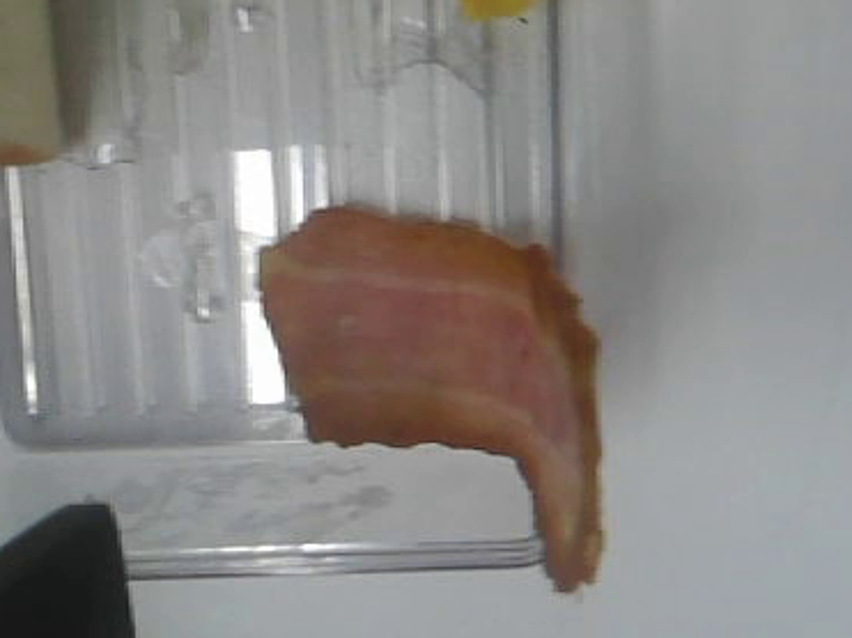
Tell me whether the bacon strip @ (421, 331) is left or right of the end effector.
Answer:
Left.
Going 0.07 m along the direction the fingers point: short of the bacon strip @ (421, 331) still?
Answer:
Yes.
